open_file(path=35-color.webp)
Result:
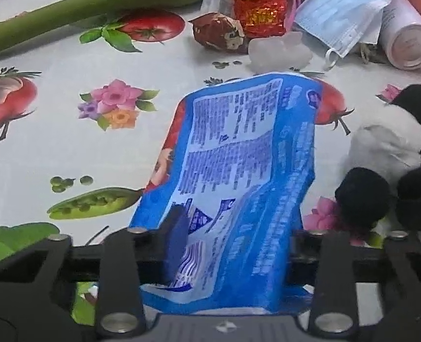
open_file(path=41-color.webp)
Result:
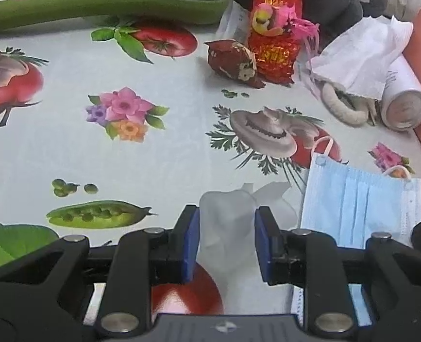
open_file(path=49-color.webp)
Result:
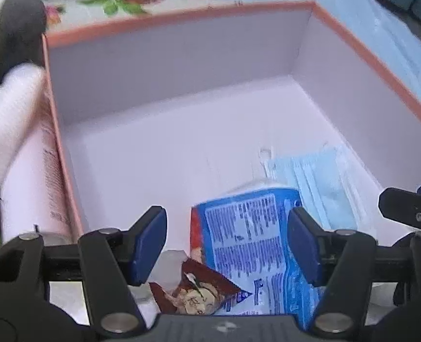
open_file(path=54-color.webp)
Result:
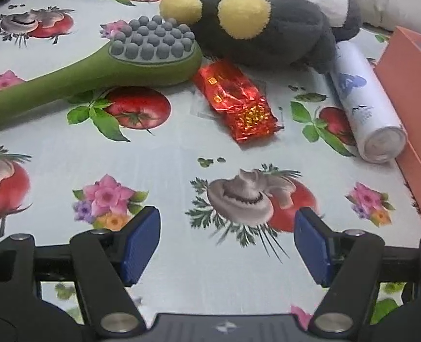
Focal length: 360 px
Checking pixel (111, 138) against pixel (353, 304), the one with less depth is pixel (353, 304).
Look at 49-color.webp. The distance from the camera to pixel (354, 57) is 35.5 cm.
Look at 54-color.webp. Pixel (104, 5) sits 46.7 cm from the camera.
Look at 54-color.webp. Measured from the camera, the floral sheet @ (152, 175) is 30.7 cm away.
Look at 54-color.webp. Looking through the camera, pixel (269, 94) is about 42.2 cm away.
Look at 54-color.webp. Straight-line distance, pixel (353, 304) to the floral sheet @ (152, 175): 25.3 cm.
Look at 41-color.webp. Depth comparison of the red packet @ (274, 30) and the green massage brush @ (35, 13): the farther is the red packet.
